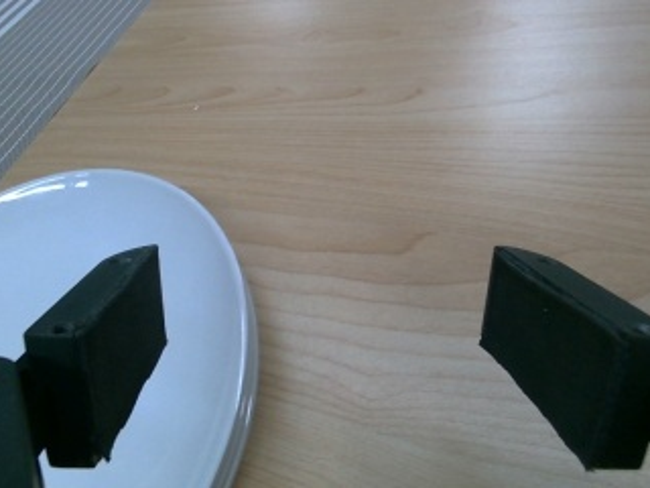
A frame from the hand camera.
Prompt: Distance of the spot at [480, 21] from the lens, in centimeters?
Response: 27.9 centimeters

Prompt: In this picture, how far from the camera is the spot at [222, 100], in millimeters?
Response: 276 millimeters

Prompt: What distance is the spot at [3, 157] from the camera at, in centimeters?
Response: 28.0 centimeters

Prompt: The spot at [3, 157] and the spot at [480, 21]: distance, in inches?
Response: 12.7 inches

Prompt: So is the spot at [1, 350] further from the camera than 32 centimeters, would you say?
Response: nope

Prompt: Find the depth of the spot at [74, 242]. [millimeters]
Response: 204 millimeters

